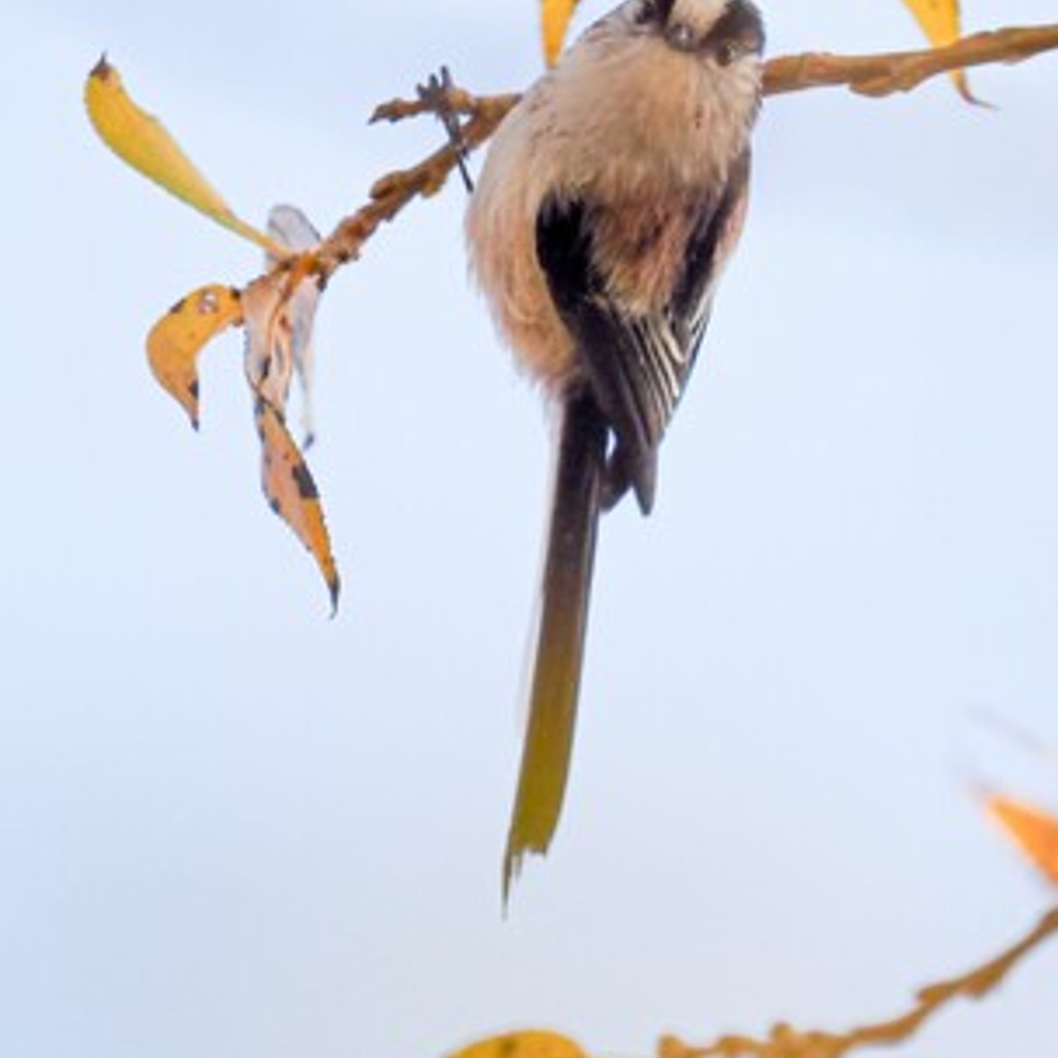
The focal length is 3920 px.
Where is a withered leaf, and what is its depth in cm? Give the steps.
Pixel: (189, 339)
Edges: (168, 391), (217, 287)
Size in the image = √((217 − 168)² + (391 − 287)²) = 115 px
Physical size ≈ 1.5 cm
Distance = focal length × physical size / size in the image = 3920 × 1.5 / 115 = 51.1 cm
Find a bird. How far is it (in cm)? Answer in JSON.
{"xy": [614, 287], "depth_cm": 61.9}
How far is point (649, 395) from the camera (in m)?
0.607
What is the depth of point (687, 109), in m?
0.631
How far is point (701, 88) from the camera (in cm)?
63.5
